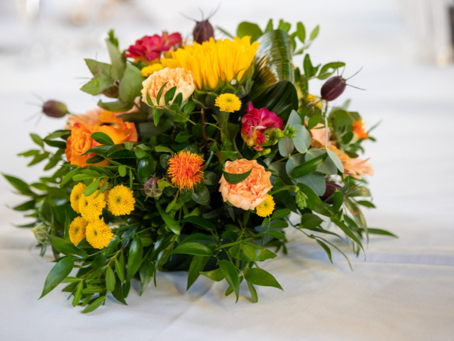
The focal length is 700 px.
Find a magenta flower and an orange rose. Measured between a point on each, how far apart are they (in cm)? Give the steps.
Magenta flower: at (152, 46), depth: about 69.0 cm
Orange rose: at (87, 142), depth: about 62.5 cm
Offset in the image plane: about 11.0 cm
Depth offset = 69.0 - 62.5 = 6.5 cm
Distance = sqrt(offset in the image plane^2 + depth offset^2) = sqrt(11.0^2 + 6.5^2) = 12.8 cm
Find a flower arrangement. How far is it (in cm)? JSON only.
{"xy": [199, 166], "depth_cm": 60.0}
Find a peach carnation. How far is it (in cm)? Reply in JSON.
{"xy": [172, 80], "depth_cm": 61.2}
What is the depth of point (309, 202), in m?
0.62
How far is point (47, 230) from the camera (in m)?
0.67
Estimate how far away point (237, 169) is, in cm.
59.1
